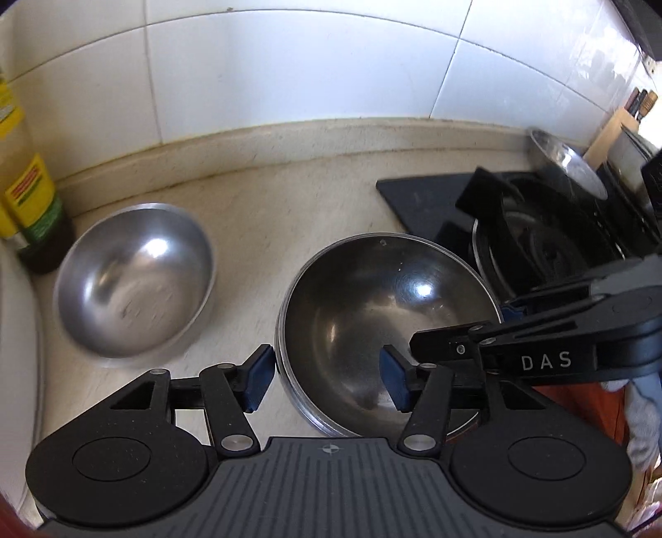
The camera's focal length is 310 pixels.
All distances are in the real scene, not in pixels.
| distance between pixel <444, 384> and pixel <152, 164> | 290 mm |
| pixel <115, 478> depth value | 41 mm |
| pixel <214, 102> to pixel <402, 62> straight line | 199 mm |
| camera range to pixel <402, 62> | 266 mm |
| depth at pixel <152, 164> | 240 mm |
